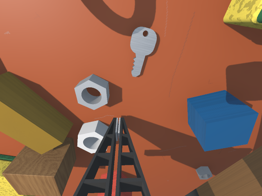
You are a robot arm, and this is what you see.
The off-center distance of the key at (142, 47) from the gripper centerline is twenty-one millimetres to the right.
